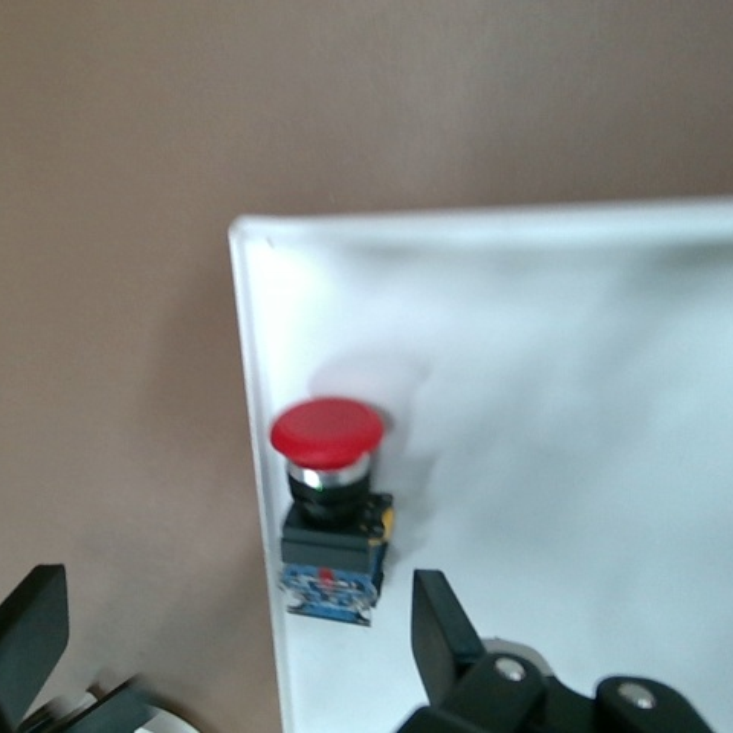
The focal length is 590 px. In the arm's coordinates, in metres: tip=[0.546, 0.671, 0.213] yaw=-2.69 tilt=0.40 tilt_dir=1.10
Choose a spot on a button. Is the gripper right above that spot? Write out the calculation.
Button: pixel (330, 506)
Going straight down, the gripper lands at: (294, 494)
Gap right in the picture ≈ 0.013 m
Gap up in the picture ≈ -0.004 m
Picture right, in the arm's axes = (cos(yaw), sin(yaw)) = (cos(-2.69), sin(-2.69)) = (-0.900, -0.436)
Picture up, in the arm's axes = (-sin(yaw), cos(yaw)) = (0.436, -0.900)
Move = gap right × picture right + gap up × picture up = 0.013 × (-0.900, -0.436) + (-0.004) × (0.436, -0.900) = (-0.013, -0.002) m
Target = tip + move = (0.546, 0.671) + (-0.013, -0.002) = (0.533, 0.669) m
Distance to move = √((-0.013)² + (-0.002)²) = 0.013 m
Lined up (within 0.02 m)? 0.013 < 0.02, so yes
